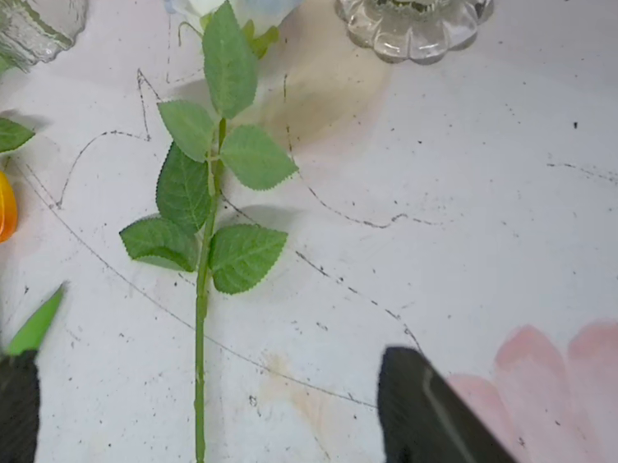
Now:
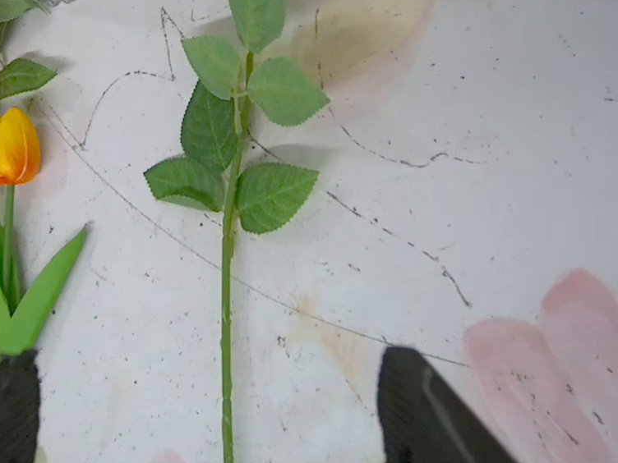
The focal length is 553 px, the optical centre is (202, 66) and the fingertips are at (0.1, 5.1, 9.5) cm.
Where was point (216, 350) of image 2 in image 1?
[189, 410]
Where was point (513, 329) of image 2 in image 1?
[469, 384]
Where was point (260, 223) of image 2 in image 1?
[233, 283]
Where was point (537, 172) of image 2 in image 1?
[489, 233]
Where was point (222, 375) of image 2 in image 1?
[195, 436]
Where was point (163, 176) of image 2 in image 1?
[139, 235]
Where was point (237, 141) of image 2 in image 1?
[210, 202]
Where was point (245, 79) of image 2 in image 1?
[218, 143]
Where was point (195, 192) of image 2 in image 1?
[169, 252]
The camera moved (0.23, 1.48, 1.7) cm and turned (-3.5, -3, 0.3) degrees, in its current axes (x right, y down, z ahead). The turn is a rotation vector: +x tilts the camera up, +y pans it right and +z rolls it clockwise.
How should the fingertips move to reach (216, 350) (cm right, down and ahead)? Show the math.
Match in image 1: (189, 410)
Lens distortion: small, but non-square pixels can throw off triangulation
Estimated depth ≈ 29.1 cm
Right of the camera ≈ 0.7 cm
Down from the camera ≈ 14.0 cm
Offset = (right, down, depth) - fingertips = (0.7, 14.0, 29.1) - (0.1, 5.1, 9.5) = (0.6, 8.9, 19.6) cm
Would closing now pinch that exact spot? no
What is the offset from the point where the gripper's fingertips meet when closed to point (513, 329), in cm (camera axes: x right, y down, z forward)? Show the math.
Match in image 1: (469, 384)
Lens distortion: small, but non-square pixels can throw off triangulation
Estimated depth ≈ 25.1 cm
Right of the camera ≈ 14.1 cm
Down from the camera ≈ 11.2 cm
Offset = (right, down, depth) - fingertips = (14.1, 11.2, 25.1) - (0.1, 5.1, 9.5) = (14.0, 6.1, 15.6) cm
Would closing now pinch that exact spot? no
